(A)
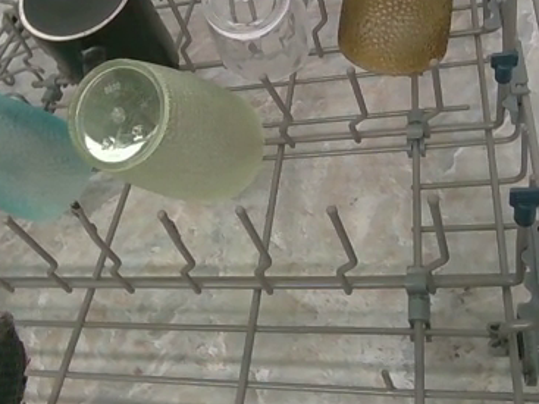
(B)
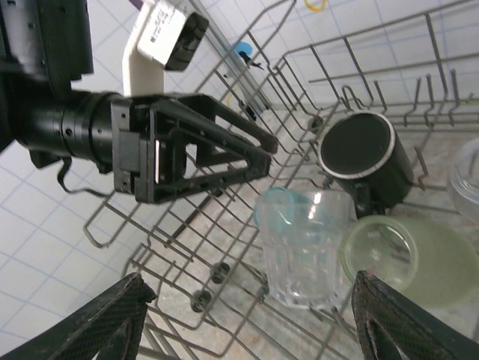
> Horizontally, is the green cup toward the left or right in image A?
left
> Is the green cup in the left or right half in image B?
right
